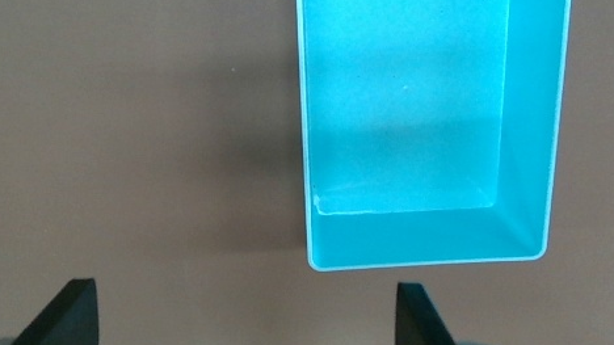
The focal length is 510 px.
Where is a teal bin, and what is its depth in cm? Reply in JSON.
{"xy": [434, 33], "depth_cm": 54.7}
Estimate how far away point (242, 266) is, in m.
0.623
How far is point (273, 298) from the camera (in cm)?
63.5
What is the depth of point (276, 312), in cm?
64.1
